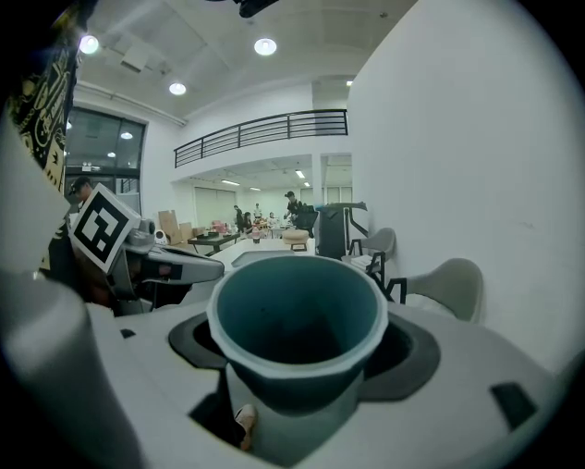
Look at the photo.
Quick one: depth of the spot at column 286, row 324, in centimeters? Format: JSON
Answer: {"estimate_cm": 10}
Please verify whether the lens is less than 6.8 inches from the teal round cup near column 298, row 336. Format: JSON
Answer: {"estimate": true}
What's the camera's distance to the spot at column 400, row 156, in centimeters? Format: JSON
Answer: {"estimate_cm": 100}
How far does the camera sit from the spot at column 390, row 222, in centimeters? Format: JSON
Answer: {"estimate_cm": 133}
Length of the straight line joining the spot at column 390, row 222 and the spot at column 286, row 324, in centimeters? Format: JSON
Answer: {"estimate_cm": 165}
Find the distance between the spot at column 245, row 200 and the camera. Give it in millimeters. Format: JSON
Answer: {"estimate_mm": 7088}
